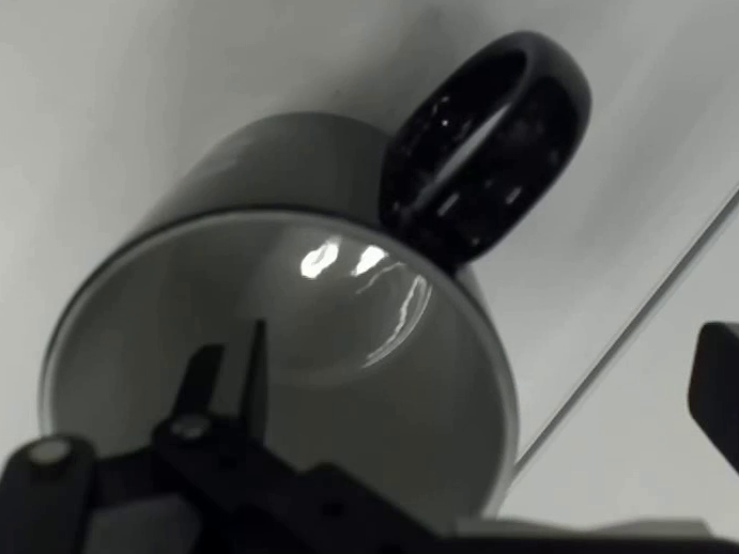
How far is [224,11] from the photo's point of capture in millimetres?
204

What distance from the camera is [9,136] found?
215 mm

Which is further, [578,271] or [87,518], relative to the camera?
[578,271]

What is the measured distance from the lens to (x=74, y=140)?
0.216 metres

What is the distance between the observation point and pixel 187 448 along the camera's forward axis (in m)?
0.111

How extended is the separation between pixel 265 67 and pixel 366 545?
0.151m

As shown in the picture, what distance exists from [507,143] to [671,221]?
99 mm

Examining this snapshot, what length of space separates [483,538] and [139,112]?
0.159 m

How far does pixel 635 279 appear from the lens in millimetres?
228

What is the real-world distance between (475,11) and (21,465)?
0.512ft

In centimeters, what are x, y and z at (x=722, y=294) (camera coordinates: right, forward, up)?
(10.1, 23.1, -0.5)

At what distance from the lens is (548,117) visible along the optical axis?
5.71 inches

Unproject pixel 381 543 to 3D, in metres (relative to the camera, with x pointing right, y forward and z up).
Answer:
(0.001, 0.088, -0.030)

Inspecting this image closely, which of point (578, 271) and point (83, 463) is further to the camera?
point (578, 271)

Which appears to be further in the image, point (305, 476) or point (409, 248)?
point (409, 248)

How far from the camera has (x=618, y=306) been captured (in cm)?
23.1

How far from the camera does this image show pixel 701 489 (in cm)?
25.4

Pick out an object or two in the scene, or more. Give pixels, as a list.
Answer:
- cup (301, 155)
